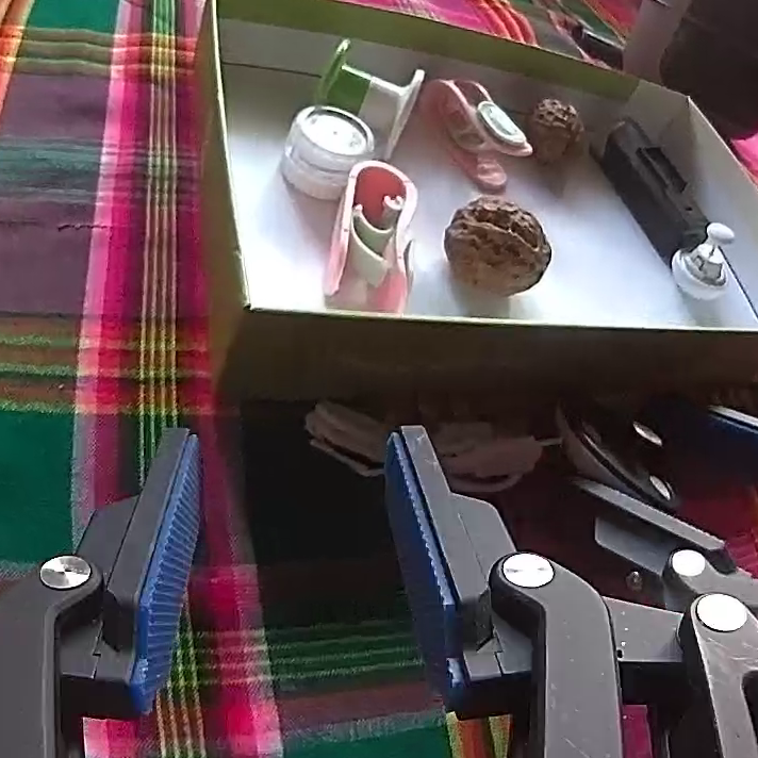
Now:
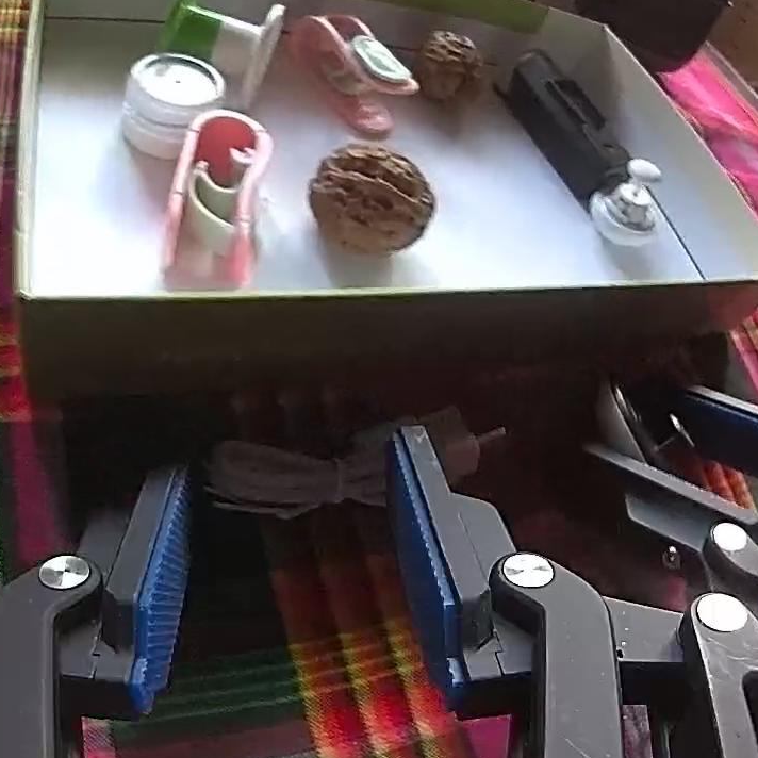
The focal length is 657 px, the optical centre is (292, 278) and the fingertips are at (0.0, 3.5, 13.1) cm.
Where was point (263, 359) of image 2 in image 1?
[418, 372]
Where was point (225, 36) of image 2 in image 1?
[372, 94]
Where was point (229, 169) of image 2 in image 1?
[382, 213]
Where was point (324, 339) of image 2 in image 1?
[470, 358]
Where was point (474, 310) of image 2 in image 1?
[578, 343]
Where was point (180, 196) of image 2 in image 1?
[346, 233]
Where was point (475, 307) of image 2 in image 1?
[579, 340]
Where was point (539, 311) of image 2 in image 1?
[629, 348]
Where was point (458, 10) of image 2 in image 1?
[561, 79]
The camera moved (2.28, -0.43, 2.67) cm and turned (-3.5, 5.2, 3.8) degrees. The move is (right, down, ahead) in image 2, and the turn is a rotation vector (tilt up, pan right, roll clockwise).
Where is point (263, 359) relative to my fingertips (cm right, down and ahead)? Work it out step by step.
Same point in image 1: (418, 372)
Lens distortion: small
Without the rotation = (418, 372) rotated by (3.5, -5.2, -3.8) degrees = (361, 324)
Parallax in x = 361 - 263 = 98 px
Pixels from centre = 361 - 292 = 69 px
Depth = (focal length * move right - pixels from centre * move ahead) / parallax = (657 * 2.28 - 69 * 2.67) / 98 = (1497.96 - 184.23) / 98 = 1313.73 / 98 = 13.4 cm
Right of the camera = (x - centre x) * depth / focal length = (263 - 292) * 13.4 / 657 = -0.6 cm
Down from the camera = (y - centre y) * depth / focal length = (359 - 278) * 13.4 / 657 = 1.7 cm
From the fingertips = (right, down, depth) - fingertips = (-0.6, 1.7, 13.4) - (0.0, 3.5, 13.1) = (-0.6, -1.8, 0.3) cm
Between the fingers? maybe
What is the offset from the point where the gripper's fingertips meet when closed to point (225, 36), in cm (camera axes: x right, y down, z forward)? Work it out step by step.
Same point in image 1: (372, 94)
Lens distortion: too large to triangulate
Estimated depth ≈ 18.0 cm
Right of the camera ≈ -1.9 cm
Down from the camera ≈ -7.0 cm
From the fingertips = (right, down, depth) - fingertips = (-1.9, -7.0, 18.0) - (0.0, 3.5, 13.1) = (-1.9, -10.5, 4.9) cm
Between the fingers? no
